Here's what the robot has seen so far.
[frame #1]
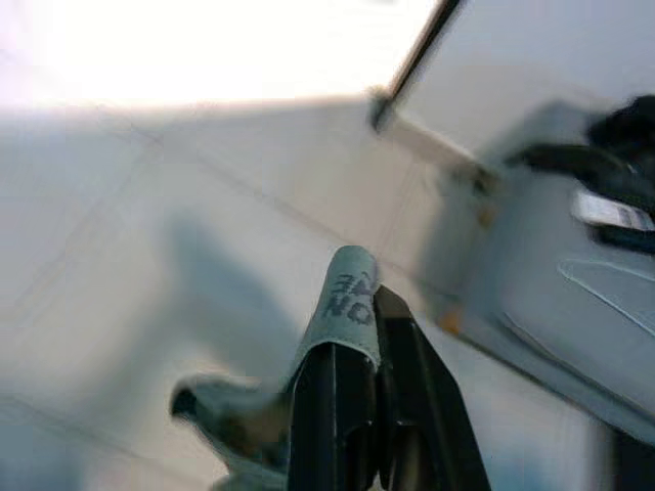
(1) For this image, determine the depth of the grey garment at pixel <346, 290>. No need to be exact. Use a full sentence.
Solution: The camera is separated from the grey garment at pixel <346, 290> by 9 centimetres.
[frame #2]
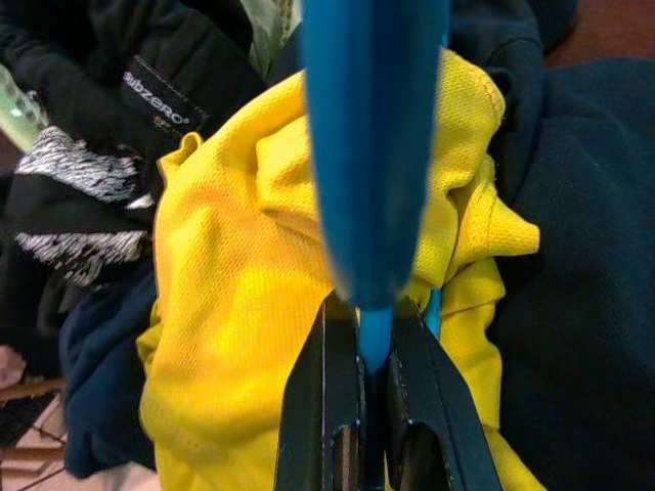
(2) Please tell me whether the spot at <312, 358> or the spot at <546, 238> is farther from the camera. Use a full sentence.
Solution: Measured from the camera, the farther of the spot at <312, 358> and the spot at <546, 238> is the spot at <546, 238>.
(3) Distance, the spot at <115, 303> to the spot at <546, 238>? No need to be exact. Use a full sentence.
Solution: From the spot at <115, 303> to the spot at <546, 238> it is 25 centimetres.
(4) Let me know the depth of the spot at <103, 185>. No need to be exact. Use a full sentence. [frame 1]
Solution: The spot at <103, 185> lies at roughly 86 centimetres from the camera.
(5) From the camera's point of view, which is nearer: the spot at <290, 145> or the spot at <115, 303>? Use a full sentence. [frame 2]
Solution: Of the two, the spot at <290, 145> and the spot at <115, 303>, the one nearest the camera is the spot at <290, 145>.
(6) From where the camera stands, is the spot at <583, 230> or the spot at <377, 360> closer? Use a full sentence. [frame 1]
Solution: Of the spot at <583, 230> and the spot at <377, 360>, nearest the camera position is the spot at <377, 360>.
